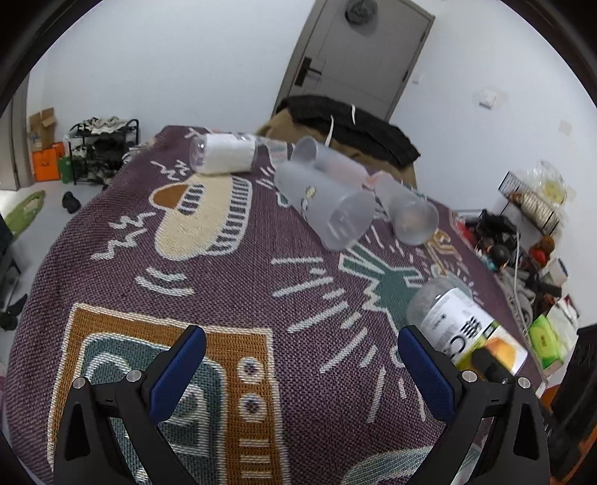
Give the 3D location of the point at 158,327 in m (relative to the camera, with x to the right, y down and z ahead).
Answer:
(-0.114, 0.055, 0.153)

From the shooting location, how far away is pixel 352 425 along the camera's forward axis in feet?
0.476

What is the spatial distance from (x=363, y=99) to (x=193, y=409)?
1921 millimetres

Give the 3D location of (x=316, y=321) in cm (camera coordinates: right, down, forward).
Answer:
(1.5, 5.8, 21.0)

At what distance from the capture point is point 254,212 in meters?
0.302

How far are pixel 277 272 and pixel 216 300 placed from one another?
7.2cm

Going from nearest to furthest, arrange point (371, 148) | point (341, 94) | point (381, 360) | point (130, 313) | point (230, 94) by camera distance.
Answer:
1. point (130, 313)
2. point (381, 360)
3. point (371, 148)
4. point (230, 94)
5. point (341, 94)

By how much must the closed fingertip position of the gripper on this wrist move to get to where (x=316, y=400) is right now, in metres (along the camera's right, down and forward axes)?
(0.013, 0.075, 0.025)

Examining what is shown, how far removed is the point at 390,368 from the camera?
0.195 metres

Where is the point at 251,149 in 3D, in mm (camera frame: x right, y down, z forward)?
(-81, -179, 341)

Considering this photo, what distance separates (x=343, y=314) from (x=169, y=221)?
223mm

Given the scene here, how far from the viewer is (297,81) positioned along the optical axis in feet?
4.129

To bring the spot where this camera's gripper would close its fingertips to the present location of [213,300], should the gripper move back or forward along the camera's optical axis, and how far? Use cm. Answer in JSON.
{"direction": "forward", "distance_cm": 6.0}

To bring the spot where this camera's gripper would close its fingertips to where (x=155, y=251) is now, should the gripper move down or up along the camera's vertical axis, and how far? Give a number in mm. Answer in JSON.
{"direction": "up", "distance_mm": 43}

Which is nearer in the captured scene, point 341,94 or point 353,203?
point 353,203

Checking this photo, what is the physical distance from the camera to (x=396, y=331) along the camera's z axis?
23.1 cm

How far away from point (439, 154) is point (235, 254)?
1.357 meters

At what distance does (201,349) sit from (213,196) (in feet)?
0.824

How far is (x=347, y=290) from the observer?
25.1 cm

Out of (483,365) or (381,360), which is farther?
(381,360)

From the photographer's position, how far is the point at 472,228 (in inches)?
22.62

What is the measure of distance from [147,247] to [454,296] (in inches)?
11.97

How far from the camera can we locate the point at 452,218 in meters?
0.590

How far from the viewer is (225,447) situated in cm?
10.9

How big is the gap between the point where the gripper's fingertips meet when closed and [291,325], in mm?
73

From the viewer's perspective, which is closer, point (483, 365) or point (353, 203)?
point (483, 365)

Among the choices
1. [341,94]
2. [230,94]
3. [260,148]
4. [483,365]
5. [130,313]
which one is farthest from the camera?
[341,94]
